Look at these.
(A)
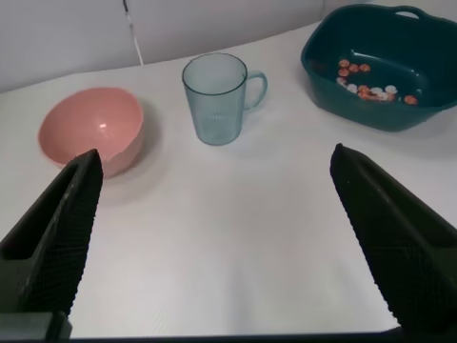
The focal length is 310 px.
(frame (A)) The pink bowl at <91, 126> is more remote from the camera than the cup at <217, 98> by 8.9 centimeters.
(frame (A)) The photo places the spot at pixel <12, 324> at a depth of 5.6 centimeters.
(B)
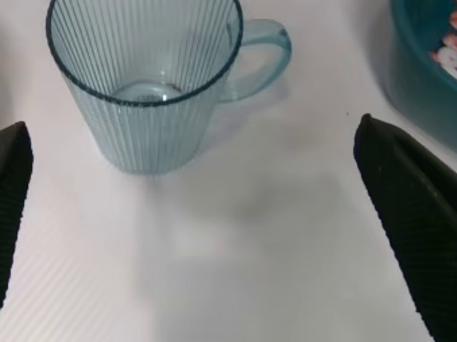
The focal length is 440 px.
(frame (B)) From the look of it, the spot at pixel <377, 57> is 32.4 centimeters from the camera.
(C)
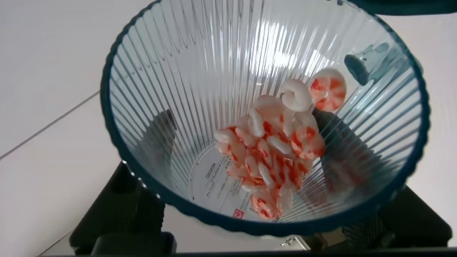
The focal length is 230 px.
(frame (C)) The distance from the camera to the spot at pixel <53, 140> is 43.0 centimeters.
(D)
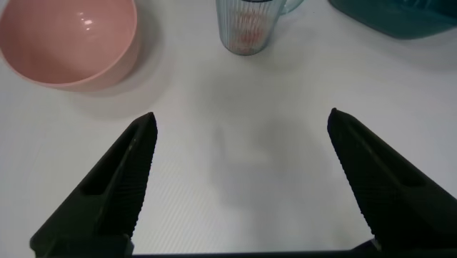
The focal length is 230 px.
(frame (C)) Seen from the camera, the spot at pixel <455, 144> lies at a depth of 21.9 centimeters.
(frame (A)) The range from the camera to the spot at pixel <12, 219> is 40.2 centimeters.
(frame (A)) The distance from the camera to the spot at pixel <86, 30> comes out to 53.4 centimeters.
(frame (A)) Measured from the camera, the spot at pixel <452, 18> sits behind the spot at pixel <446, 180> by 20.6 centimeters.
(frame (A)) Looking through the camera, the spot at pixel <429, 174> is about 43.4 centimeters away.
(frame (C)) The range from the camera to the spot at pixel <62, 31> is 33.7 centimeters.
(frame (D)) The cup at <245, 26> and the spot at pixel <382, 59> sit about 20.8 centimeters from each other.
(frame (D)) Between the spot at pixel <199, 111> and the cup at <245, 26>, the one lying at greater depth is the spot at pixel <199, 111>.
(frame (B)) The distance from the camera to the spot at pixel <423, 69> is 23.2 centimeters.
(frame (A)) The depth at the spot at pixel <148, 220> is 39.9 centimeters.
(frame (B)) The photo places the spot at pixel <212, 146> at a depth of 28.1 centimeters.
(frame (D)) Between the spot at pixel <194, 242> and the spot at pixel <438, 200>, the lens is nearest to the spot at pixel <438, 200>.
